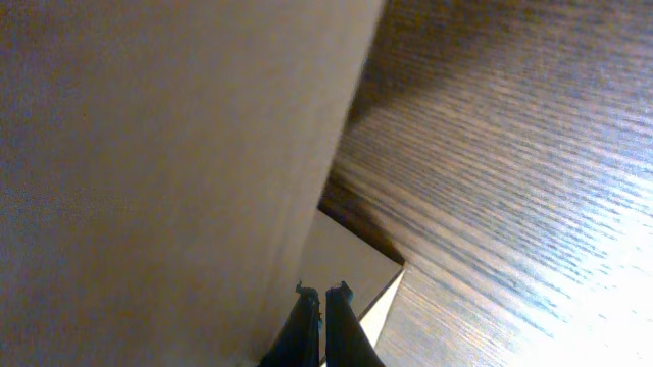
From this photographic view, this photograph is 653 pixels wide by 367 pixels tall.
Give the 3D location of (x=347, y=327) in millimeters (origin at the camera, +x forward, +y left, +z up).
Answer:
(68, -5, -30)

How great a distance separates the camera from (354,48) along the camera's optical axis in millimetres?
113

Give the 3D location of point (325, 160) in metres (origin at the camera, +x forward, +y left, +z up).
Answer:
(0.143, -0.001, 0.009)

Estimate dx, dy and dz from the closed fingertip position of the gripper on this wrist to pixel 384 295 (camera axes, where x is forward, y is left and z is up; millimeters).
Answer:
(43, -25, -12)

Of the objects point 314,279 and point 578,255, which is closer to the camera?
point 578,255

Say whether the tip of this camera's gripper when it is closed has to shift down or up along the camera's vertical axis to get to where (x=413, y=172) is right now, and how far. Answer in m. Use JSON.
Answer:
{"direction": "up", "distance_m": 0.038}

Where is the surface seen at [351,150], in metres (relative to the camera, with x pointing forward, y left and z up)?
(0.137, -0.012, 0.013)

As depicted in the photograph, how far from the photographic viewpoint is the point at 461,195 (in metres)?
0.112

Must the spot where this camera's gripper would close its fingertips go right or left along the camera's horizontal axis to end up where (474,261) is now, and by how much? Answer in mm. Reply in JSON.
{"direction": "right", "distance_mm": 56}

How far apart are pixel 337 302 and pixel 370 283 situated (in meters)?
0.062

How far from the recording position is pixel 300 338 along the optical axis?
6.4 centimetres

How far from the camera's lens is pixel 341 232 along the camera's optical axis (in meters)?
0.160

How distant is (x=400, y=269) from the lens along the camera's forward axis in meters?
0.149

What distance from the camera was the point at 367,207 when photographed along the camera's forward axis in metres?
0.147

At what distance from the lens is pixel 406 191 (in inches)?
5.02

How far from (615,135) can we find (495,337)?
0.302ft

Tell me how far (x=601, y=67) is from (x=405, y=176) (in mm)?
65

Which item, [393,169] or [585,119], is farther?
[393,169]

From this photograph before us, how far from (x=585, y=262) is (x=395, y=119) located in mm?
71

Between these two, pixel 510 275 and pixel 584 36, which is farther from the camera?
pixel 510 275

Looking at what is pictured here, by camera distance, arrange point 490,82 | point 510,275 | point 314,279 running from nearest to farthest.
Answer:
1. point 490,82
2. point 510,275
3. point 314,279

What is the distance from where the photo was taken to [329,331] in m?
0.068

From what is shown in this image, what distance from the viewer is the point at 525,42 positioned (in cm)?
8.1

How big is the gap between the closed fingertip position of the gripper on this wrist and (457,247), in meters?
0.059

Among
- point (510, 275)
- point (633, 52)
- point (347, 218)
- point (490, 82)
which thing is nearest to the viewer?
point (633, 52)

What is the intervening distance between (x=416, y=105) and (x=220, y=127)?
0.073m

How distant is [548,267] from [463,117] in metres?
0.055
